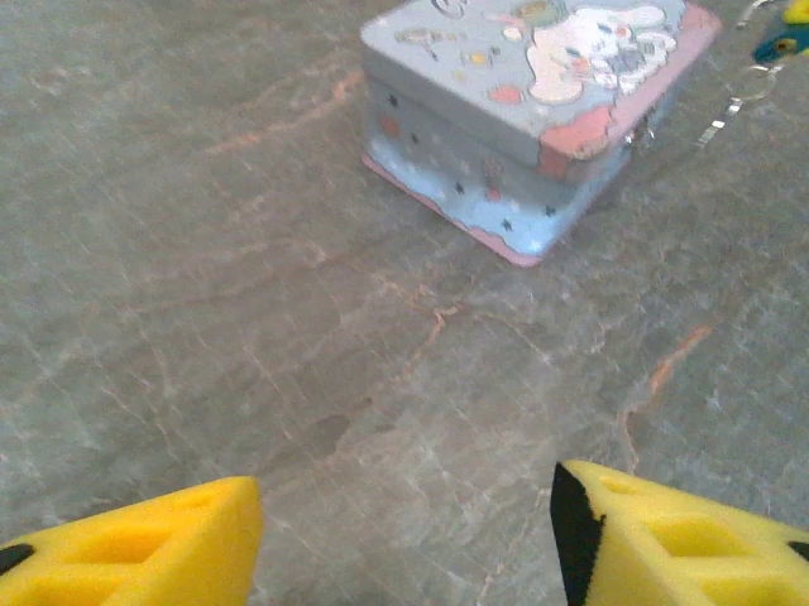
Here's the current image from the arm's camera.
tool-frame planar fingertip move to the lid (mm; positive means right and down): [71, -68]
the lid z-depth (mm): 229
